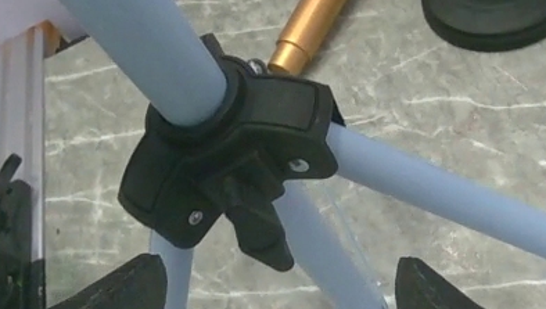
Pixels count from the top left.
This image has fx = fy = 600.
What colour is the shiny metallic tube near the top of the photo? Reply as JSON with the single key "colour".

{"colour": "copper"}

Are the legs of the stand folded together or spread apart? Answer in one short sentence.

The legs are spread apart.

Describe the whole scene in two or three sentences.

A stand with pale blue-grey tubes joined by a black plastic hub fills the middle of the view, seen from above. It is over a grey, marble-patterned surface with light veins. A shiny copper-coloured tube and part of a round black object are near the top, and dark gripper tips show at the bottom edge.

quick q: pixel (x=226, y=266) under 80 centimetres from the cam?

Yes.

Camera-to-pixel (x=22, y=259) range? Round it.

48 centimetres.

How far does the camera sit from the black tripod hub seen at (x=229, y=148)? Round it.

15 centimetres.

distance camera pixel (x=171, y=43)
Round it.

14 centimetres.

